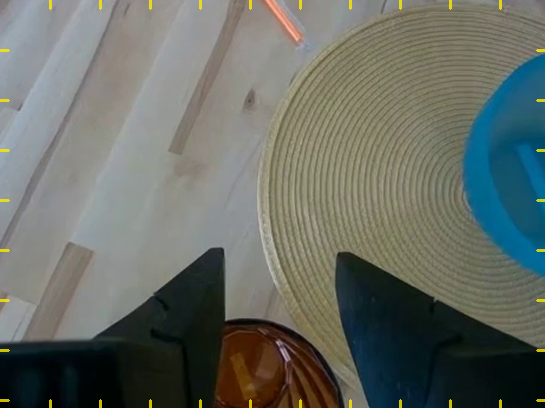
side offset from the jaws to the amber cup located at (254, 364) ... 0.3 inches to the left
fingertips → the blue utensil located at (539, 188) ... 12.0 inches
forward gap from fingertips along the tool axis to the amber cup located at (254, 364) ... 4.7 inches
